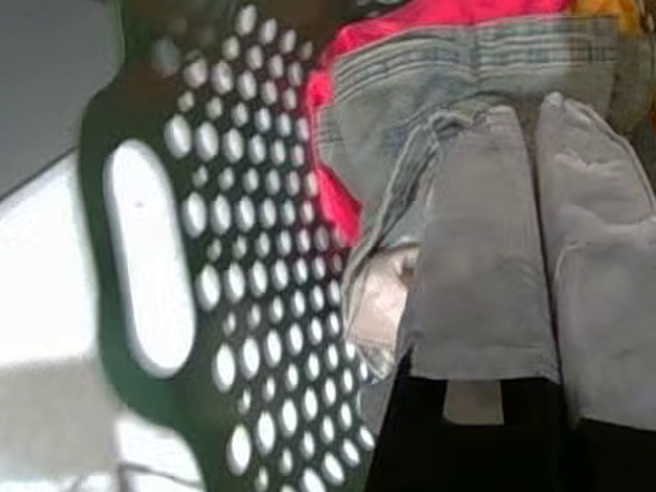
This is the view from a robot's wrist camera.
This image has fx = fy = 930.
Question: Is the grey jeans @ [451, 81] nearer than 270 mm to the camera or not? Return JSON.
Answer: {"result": false}

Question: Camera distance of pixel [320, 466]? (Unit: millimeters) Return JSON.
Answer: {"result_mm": 528}

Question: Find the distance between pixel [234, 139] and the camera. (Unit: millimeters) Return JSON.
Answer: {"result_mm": 533}

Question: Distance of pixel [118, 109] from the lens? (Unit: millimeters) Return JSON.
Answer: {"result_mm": 426}

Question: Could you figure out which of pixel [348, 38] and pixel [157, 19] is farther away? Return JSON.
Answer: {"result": "pixel [348, 38]"}

